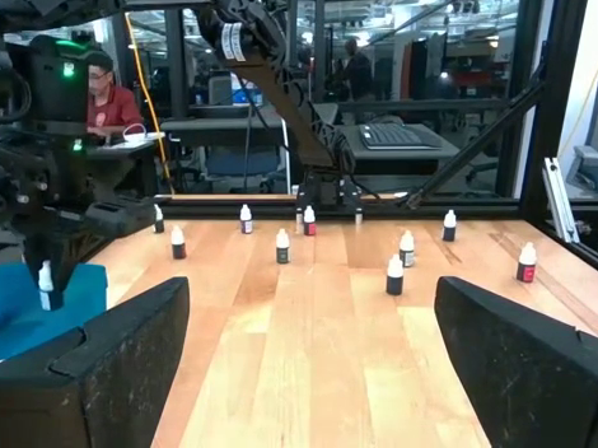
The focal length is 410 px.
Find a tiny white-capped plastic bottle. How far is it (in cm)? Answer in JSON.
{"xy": [246, 218], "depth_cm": 70.7}
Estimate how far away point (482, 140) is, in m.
0.708
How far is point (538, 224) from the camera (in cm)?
70.8
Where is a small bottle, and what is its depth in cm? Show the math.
Position in the image: (526, 269)
Edges: (525, 282), (529, 242)
Apparent size = sqrt((529 - 525)**2 + (282 - 242)**2) = 40 px
Physical size ~ 5.0 cm
Distance = focal length * physical size / apparent size = 410 * 5.0 / 40 = 51.2 cm
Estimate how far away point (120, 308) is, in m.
0.084
